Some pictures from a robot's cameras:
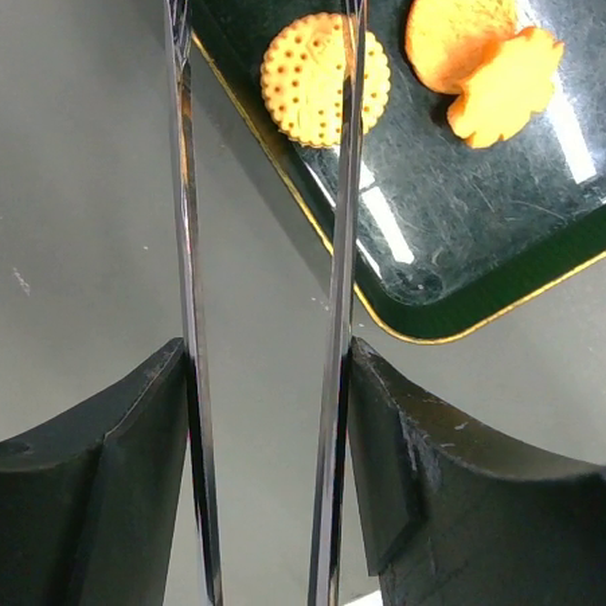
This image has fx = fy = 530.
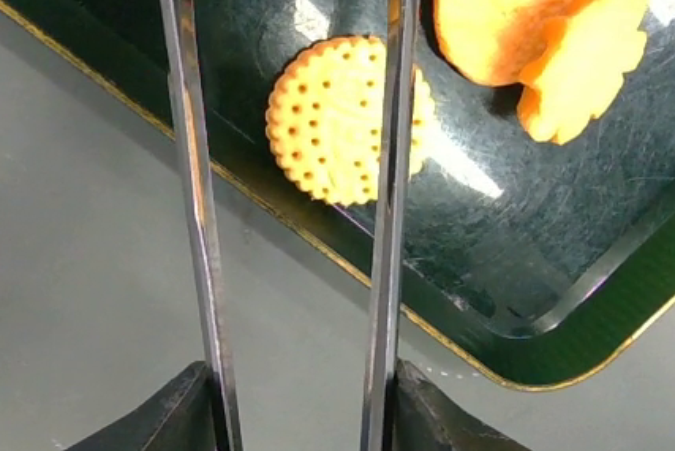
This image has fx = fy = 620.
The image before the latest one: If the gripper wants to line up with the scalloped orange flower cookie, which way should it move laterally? Right
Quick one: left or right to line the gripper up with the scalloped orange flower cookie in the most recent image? Right
